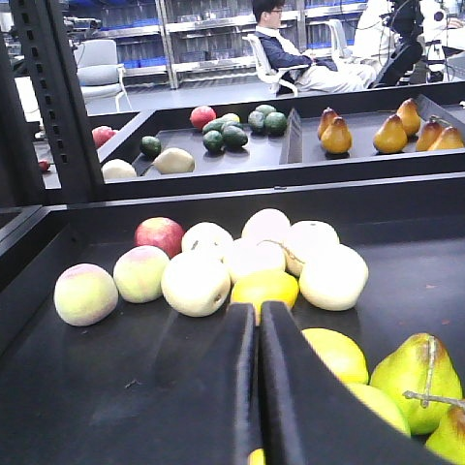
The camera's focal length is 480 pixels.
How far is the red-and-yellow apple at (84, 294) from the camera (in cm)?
62.4
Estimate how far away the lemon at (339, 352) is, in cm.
44.1
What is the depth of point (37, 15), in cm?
72.9
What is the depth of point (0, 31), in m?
0.796
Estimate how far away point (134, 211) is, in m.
0.819
